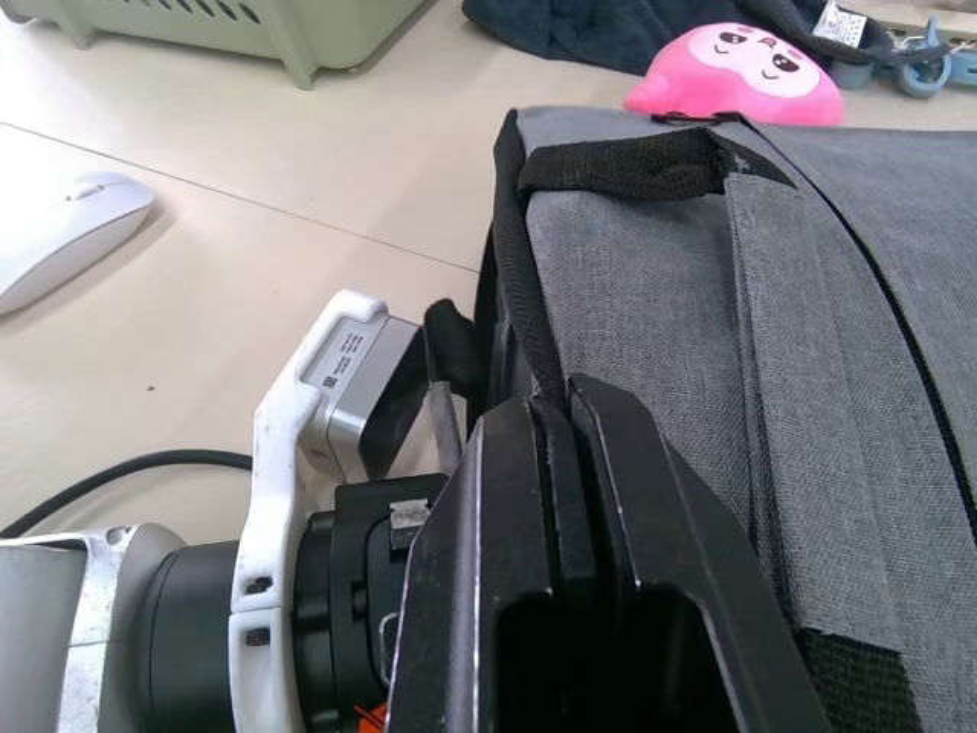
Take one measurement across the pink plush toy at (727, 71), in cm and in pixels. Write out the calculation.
Real span ≈ 8.6 cm
Edges: (651, 65), (830, 80)
Span in the image = √((830 - 651)² + (80 - 65)²) = 180 px
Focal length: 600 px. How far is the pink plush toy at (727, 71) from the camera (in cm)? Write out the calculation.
Depth = focal length · real span / span in the image = 600 · 8.6 / 180 = 28.7 cm
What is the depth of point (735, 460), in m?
0.099
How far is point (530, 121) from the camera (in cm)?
18.9
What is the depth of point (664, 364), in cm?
11.3
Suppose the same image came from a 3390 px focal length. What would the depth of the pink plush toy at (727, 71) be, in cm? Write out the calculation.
Depth = focal length · real span / span in the image = 3390 · 8.6 / 180 = 162.0 cm
